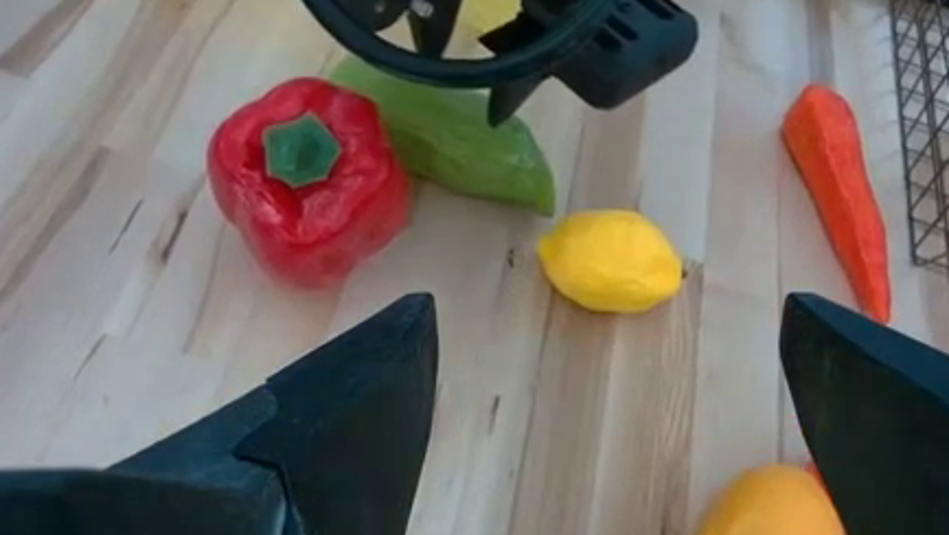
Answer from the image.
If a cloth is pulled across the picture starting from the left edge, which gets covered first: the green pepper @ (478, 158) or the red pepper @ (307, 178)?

the red pepper

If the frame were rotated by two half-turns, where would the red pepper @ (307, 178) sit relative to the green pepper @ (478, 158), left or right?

left

